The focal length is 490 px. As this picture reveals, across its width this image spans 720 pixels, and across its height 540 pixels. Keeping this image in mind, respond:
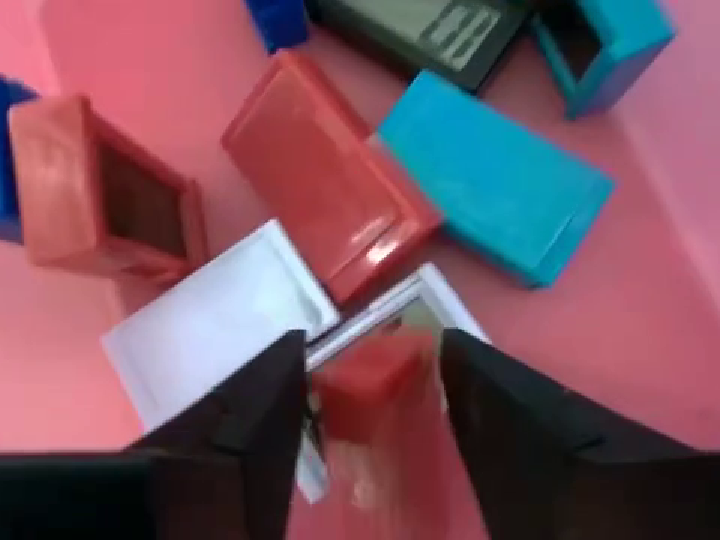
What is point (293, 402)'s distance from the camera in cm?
8.5

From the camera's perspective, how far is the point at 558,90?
0.152 metres

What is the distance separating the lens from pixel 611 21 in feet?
0.388

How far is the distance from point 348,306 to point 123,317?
7.6 centimetres

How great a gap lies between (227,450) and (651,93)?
158 mm

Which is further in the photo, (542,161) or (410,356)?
(542,161)

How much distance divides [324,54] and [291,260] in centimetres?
7.5

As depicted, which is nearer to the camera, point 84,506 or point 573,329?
point 84,506

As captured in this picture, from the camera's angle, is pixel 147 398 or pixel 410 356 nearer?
pixel 410 356

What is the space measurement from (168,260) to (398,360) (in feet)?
0.211

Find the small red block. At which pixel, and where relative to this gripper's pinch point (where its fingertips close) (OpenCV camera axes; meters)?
(366,404), offset (-0.003, 0.009, -0.011)

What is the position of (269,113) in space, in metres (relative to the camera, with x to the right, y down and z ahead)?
(-0.025, -0.042, 0.130)

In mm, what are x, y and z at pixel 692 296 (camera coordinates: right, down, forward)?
(93, 7, 141)

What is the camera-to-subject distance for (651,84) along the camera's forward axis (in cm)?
15.1

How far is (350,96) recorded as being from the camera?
0.520 feet

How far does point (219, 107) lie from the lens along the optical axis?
0.532ft

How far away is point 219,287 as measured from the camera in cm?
13.2

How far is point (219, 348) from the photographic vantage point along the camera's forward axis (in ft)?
0.427
